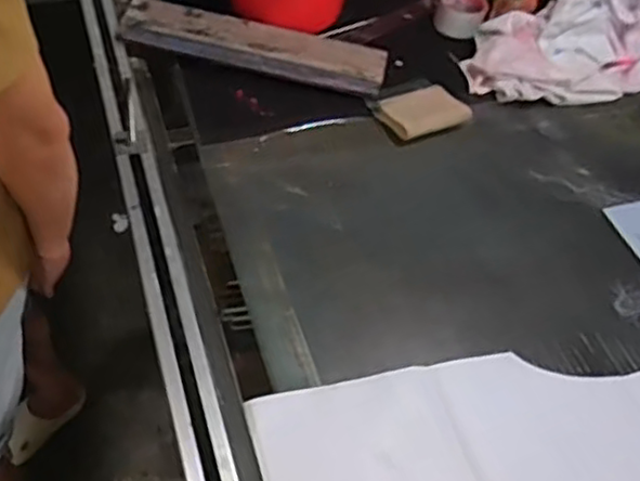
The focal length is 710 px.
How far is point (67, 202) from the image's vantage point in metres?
0.74

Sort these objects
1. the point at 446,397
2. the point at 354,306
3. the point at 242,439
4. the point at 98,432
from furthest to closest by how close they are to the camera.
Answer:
the point at 98,432
the point at 354,306
the point at 446,397
the point at 242,439

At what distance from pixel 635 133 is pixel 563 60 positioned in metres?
0.15

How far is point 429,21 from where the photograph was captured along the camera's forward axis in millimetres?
1229

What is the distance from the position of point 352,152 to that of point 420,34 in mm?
305

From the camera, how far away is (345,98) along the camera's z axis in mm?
1090

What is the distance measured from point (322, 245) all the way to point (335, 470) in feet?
0.98

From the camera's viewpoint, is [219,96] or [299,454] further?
[219,96]

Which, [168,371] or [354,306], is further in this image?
[354,306]

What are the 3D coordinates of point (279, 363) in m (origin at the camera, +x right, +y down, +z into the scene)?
(-0.046, 0.139, 0.789)

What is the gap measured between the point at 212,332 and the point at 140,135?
31.0cm

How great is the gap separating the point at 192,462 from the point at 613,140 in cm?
77.5

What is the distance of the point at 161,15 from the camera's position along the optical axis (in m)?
1.10

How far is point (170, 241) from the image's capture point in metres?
0.83

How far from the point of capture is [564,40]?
3.862ft

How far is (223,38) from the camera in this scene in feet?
3.57

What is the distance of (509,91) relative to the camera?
1.11 metres

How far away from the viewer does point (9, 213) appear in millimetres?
697

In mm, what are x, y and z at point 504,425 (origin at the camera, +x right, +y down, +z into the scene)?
(192, 196, 769)

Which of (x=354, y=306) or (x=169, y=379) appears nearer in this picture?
(x=169, y=379)

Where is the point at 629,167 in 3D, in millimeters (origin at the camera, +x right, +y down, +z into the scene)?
(427, -99, 1070)

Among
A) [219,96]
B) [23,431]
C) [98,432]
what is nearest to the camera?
[219,96]

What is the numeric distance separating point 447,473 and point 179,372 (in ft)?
0.96
